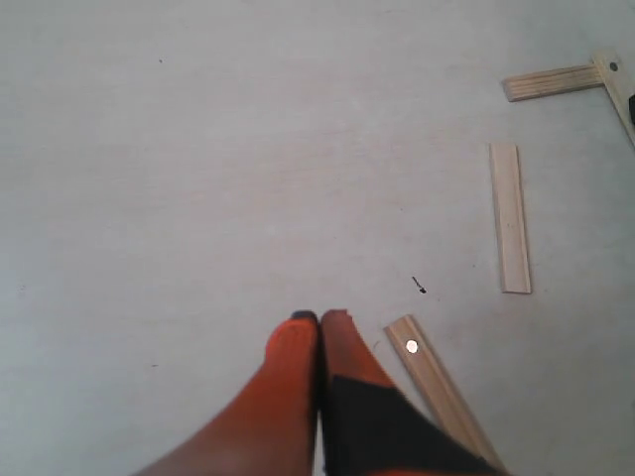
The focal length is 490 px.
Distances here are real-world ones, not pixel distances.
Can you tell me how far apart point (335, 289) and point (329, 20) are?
0.207 m

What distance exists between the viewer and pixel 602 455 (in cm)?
30.8

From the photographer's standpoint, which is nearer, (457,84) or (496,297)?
(496,297)

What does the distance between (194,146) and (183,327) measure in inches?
4.62

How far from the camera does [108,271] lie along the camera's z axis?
0.949 ft

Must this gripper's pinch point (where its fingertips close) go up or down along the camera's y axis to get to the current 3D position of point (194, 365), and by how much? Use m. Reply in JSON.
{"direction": "down", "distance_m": 0.054}

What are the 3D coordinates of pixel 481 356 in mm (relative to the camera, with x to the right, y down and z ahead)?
(106, 90, 315)

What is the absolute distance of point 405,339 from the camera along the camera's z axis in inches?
12.03

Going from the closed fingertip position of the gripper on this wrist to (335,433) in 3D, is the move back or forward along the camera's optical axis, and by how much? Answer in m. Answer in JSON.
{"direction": "back", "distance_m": 0.047}

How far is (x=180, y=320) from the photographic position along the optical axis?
0.288 meters

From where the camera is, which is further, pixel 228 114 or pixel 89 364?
pixel 228 114

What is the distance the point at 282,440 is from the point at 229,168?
0.270 meters

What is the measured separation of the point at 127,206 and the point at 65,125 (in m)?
0.067

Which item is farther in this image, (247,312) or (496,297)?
(496,297)

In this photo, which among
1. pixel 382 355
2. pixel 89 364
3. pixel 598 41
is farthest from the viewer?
pixel 598 41

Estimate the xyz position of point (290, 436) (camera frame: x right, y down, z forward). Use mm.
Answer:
(-4, 30, 67)

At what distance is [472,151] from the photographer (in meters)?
0.363

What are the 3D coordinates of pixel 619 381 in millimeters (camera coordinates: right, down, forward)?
(201, 109, 326)

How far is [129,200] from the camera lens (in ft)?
0.999

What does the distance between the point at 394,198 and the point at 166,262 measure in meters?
0.156

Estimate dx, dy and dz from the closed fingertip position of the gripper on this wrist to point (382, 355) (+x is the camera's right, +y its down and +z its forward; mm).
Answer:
(40, 55, 184)

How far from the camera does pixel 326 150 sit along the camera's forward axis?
1.117 ft

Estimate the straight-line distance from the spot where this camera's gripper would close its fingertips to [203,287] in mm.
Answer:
190

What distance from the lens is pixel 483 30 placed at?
0.401 meters

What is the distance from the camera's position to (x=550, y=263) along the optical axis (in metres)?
0.345

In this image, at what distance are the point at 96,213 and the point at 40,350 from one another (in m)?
0.082

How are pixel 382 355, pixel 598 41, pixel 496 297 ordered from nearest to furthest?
1. pixel 382 355
2. pixel 496 297
3. pixel 598 41
